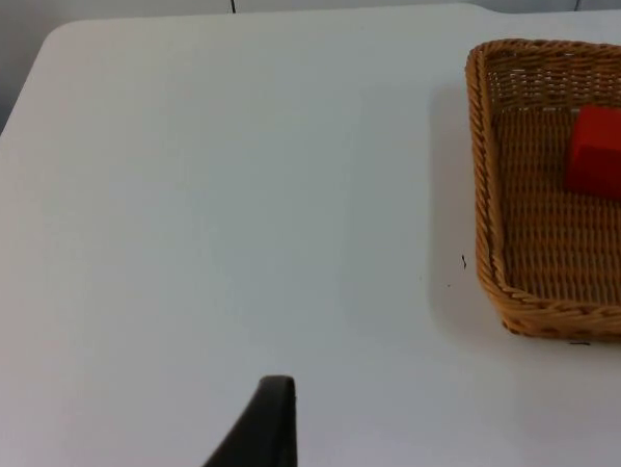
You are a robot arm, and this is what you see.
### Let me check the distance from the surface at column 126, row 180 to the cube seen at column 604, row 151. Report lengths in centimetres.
39.0 cm.

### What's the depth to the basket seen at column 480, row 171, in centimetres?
46.3 cm.

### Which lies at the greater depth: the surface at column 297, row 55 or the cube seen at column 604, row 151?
The surface at column 297, row 55.

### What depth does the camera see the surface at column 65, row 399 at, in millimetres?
428 mm.

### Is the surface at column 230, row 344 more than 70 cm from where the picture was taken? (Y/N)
N.

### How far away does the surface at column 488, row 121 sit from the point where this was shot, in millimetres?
497 mm.

